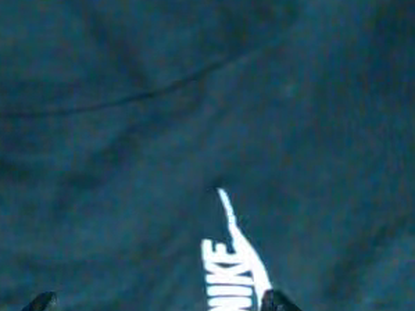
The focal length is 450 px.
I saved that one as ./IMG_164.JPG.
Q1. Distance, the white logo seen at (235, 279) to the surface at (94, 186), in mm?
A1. 56

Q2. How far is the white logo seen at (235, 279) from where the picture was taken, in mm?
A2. 152

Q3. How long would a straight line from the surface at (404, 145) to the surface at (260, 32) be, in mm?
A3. 71

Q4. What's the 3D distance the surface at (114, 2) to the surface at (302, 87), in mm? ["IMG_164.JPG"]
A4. 70

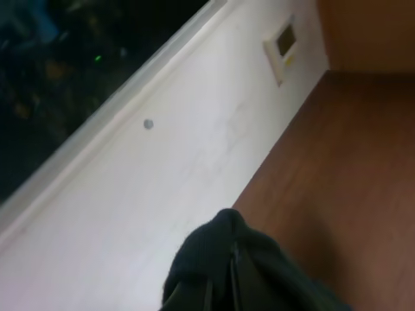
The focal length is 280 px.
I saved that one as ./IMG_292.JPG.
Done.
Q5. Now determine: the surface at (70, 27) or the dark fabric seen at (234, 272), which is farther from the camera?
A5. surface at (70, 27)

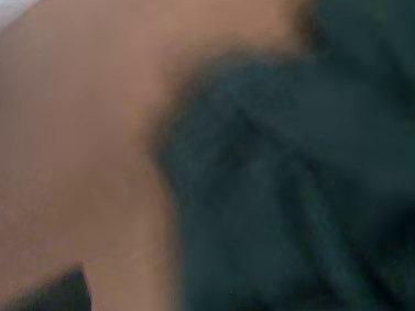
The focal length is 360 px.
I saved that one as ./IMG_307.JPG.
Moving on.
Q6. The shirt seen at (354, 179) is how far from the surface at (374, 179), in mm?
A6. 12

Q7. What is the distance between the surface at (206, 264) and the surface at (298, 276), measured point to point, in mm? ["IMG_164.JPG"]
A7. 37

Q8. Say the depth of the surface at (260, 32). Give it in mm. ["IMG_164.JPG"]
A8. 151

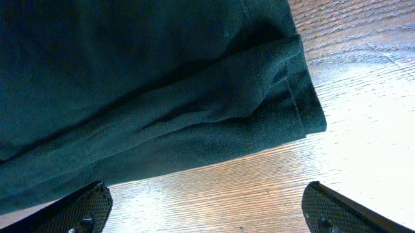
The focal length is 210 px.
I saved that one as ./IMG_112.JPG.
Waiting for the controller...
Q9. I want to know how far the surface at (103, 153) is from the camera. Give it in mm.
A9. 171

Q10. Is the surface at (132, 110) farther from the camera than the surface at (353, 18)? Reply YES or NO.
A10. YES

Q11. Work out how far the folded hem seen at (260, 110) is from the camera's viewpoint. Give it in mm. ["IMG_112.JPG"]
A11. 130

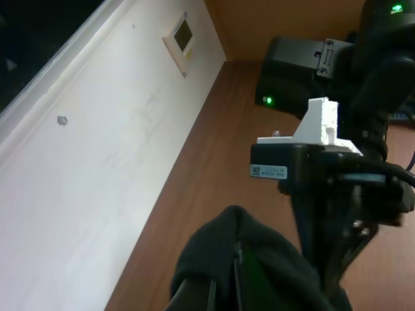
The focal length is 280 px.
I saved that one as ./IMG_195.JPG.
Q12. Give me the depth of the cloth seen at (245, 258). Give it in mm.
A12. 77

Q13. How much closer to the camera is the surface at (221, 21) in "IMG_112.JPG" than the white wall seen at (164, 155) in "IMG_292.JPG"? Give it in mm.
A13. 416

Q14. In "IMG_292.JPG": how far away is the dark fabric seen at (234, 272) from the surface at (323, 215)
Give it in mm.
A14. 577

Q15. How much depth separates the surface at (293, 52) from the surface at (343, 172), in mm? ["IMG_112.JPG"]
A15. 39

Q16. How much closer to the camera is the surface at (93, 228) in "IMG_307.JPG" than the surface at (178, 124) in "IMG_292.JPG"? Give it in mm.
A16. 263

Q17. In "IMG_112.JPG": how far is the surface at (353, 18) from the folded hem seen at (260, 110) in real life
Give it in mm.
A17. 70

